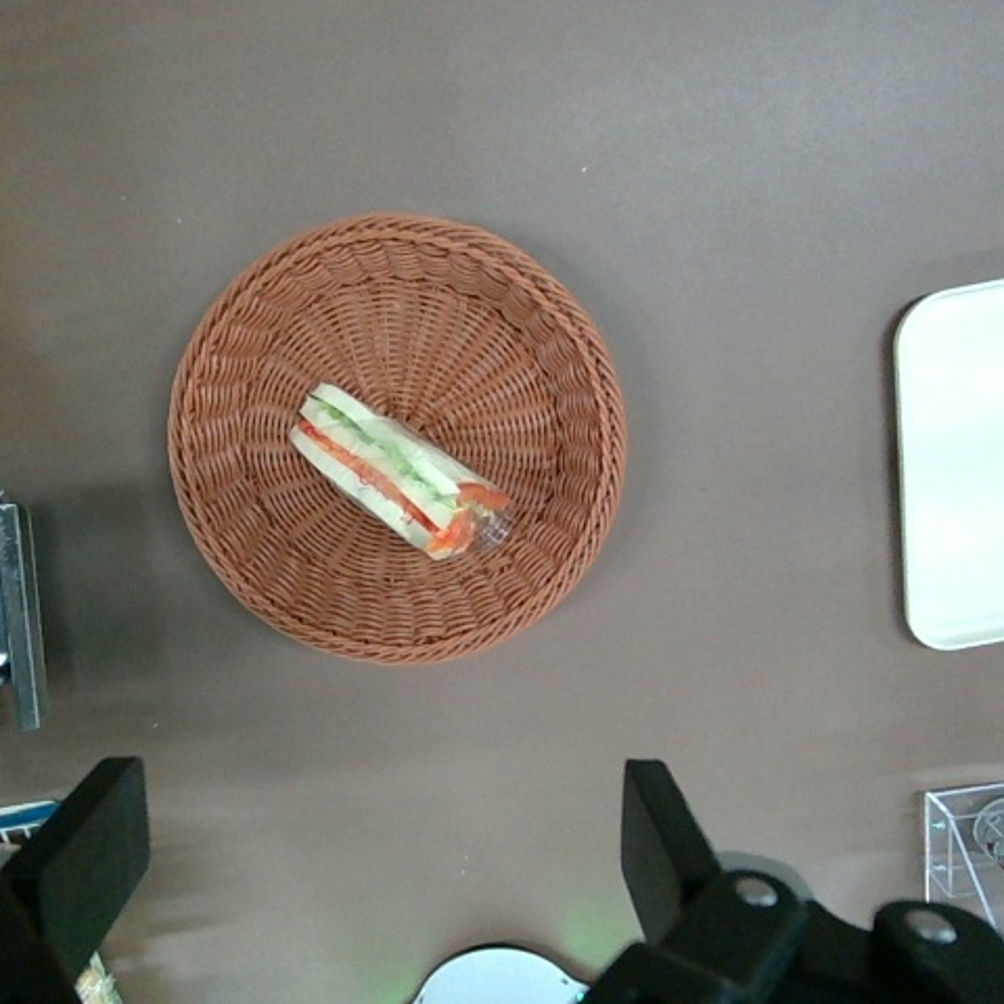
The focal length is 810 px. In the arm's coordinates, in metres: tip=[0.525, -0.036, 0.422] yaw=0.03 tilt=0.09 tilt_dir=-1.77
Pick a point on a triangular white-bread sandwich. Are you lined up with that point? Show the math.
Triangular white-bread sandwich: pixel (400, 467)
Spot straight below the gripper: (437, 467)
Error right in the picture: about -0.021 m
Error up in the picture: about -0.001 m
Picture right, in the arm's axes = (cos(yaw), sin(yaw)) = (cos(0.03), sin(0.03)) = (1.000, 0.030)
Picture up, in the arm's axes = (-sin(yaw), cos(yaw)) = (-0.030, 1.000)
Move = error right * picture right + error up * picture up = -0.021 * (1.000, 0.030) + (-0.001) * (-0.030, 1.000) = (-0.021, -0.002) m
New position = tip + move = (0.525, -0.036) + (-0.021, -0.002) = (0.504, -0.038) m
Length of the move = sqrt((-0.021)^2 + (-0.002)^2) = 0.021 m
Lined up (within 0.02 m)? 0.021 >= 0.02, so no
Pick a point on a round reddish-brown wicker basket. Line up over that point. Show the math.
Round reddish-brown wicker basket: pixel (237, 375)
Spot straight below the gripper: (437, 467)
Error right in the picture: about -0.134 m
Error up in the picture: about 0.047 m
Picture right, in the arm's axes = (cos(yaw), sin(yaw)) = (cos(0.03), sin(0.03)) = (1.000, 0.030)
Picture up, in the arm's axes = (-sin(yaw), cos(yaw)) = (-0.030, 1.000)
Move = error right * picture right + error up * picture up = -0.134 * (1.000, 0.030) + 0.047 * (-0.030, 1.000) = (-0.135, 0.043) m
New position = tip + move = (0.525, -0.036) + (-0.135, 0.043) = (0.390, 0.007) m
Length of the move = sqrt((-0.135)^2 + 0.043^2) = 0.142 m
Lined up already (within 0.02 m)? 0.142 >= 0.02, so no
